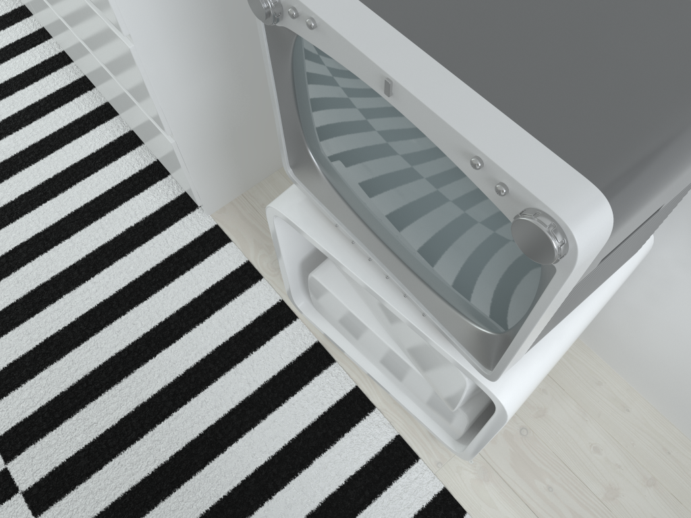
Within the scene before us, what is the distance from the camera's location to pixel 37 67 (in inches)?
66.1

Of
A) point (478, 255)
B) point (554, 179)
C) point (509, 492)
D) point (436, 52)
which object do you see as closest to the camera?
point (554, 179)

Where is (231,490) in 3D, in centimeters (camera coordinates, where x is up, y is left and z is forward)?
(-44, 22, 114)

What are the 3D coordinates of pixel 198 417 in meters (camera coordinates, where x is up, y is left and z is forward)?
(-0.32, 0.30, 1.21)

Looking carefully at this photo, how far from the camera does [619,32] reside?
0.50 m

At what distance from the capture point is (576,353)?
4.11ft

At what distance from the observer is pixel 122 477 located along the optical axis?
1155 mm

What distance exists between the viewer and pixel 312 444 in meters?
1.18

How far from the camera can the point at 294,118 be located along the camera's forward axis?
76 cm

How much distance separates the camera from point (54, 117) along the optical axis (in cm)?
159

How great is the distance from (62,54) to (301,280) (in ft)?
3.59

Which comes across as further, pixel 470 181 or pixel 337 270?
pixel 337 270

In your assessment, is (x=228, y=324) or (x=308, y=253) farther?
(x=228, y=324)

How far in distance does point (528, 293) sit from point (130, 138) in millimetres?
1272

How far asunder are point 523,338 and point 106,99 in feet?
4.37

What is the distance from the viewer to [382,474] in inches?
45.2

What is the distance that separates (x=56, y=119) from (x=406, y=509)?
130 centimetres

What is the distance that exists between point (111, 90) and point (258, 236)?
480 mm

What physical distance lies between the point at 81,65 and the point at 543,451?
1425 mm

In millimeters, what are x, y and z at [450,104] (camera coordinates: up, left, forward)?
(121, -83, 471)

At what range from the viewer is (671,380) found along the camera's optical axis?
1.10m

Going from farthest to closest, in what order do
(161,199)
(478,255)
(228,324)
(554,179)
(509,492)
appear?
(161,199) > (228,324) > (509,492) > (478,255) > (554,179)
